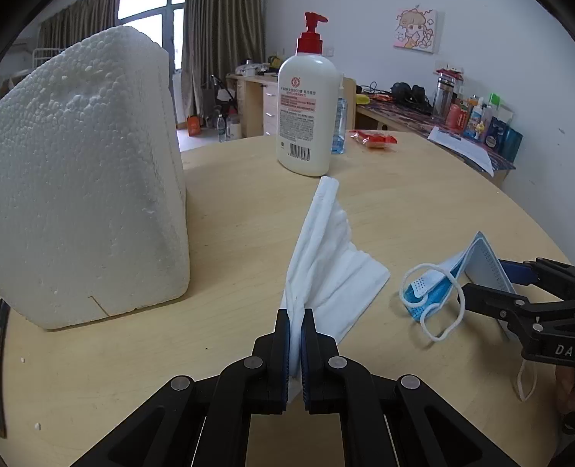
Check whether the distance from the camera to the point at column 339, row 454 exceeds 33 millimetres. True or false?

true

Is the point at column 461, row 366 farther from the camera than the point at column 405, row 220, or is it the other way around?

point at column 405, row 220

What's the depth to the point at column 179, row 282, in millimetres?

139

Determine whether the point at column 124, row 145 is positioned at a distance of less than 45 millimetres from the camera. True or false?

false

